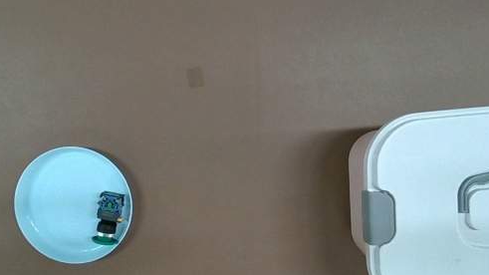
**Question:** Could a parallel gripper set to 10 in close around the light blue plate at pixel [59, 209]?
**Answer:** yes

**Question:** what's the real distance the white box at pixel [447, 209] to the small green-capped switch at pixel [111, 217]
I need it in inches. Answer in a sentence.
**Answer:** The straight-line distance between the white box at pixel [447, 209] and the small green-capped switch at pixel [111, 217] is 17.7 in.

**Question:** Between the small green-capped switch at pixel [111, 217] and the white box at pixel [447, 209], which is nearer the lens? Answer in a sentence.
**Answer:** Of the white box at pixel [447, 209] and the small green-capped switch at pixel [111, 217], the shallower in depth is the white box.

